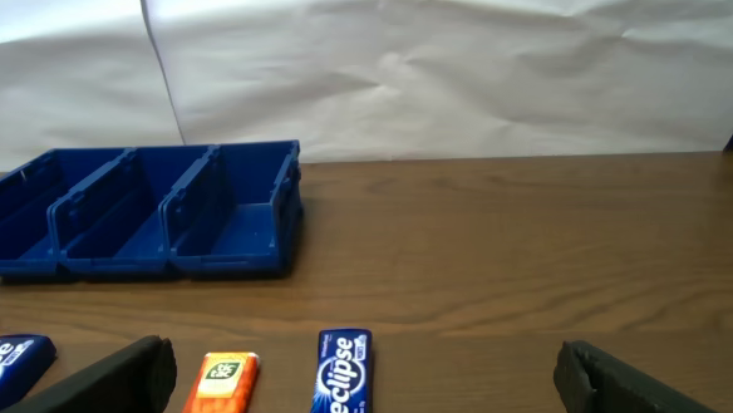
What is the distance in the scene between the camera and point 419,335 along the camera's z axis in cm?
31.2

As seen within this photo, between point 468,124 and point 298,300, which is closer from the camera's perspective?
point 298,300

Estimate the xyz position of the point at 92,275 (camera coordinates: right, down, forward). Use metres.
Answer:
(-0.255, 0.064, 0.380)

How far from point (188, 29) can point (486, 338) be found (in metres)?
0.482

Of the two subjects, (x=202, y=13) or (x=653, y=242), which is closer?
(x=653, y=242)

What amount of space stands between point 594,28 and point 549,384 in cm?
44.0

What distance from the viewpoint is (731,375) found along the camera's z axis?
10.58 inches

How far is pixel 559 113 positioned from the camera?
556 millimetres

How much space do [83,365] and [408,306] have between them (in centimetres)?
25.2

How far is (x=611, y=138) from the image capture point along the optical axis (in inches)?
22.74

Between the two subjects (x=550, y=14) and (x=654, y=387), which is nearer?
(x=654, y=387)

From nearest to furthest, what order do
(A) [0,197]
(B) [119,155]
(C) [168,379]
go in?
(C) [168,379], (A) [0,197], (B) [119,155]

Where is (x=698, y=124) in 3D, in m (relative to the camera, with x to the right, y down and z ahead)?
(0.462, -0.113, 0.566)

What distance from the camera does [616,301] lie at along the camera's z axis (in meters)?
0.334

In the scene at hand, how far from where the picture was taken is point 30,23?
51.7 centimetres

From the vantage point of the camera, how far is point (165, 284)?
15.09 inches

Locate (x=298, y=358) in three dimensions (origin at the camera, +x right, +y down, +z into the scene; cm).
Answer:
(-5.0, 11.2, 30.1)

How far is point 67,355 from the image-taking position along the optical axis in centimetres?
31.6

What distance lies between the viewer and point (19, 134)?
594 millimetres

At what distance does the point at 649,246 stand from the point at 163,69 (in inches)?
23.43

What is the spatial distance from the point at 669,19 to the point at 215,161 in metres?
0.562

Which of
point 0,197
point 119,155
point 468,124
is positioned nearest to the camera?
point 0,197

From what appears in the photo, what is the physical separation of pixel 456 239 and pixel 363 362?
209 mm
